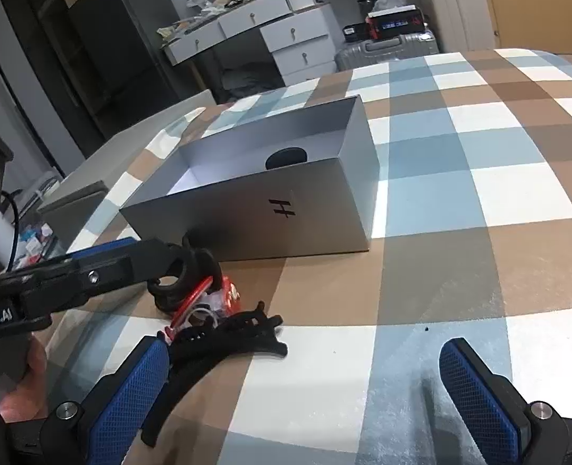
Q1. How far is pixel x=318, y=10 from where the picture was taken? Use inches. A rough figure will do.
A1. 54 inches

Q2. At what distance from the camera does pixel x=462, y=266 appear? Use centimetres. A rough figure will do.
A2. 15 centimetres

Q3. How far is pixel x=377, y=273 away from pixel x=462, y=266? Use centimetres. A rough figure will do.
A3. 5 centimetres

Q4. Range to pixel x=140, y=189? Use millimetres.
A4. 254 millimetres

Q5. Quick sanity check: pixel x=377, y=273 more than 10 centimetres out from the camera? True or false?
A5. True

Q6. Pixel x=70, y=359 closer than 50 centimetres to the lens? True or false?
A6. True

